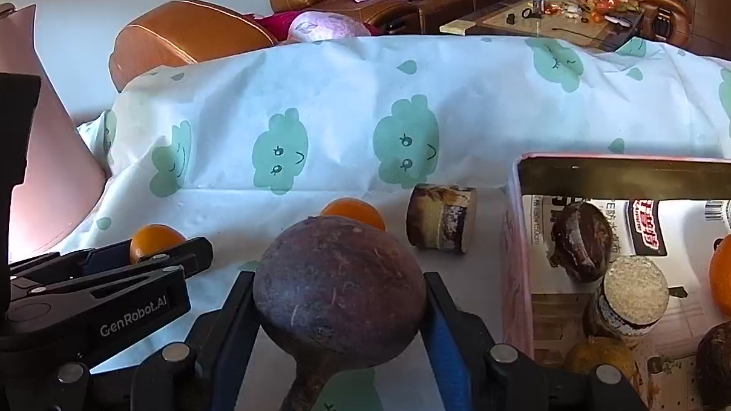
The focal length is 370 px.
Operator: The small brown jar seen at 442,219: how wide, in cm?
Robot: 3.3 centimeters
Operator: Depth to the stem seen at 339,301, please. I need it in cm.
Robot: 8.7 centimeters
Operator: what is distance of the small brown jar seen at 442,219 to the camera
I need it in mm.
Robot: 172 millimeters
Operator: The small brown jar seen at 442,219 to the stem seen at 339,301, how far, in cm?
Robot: 9.9 centimeters
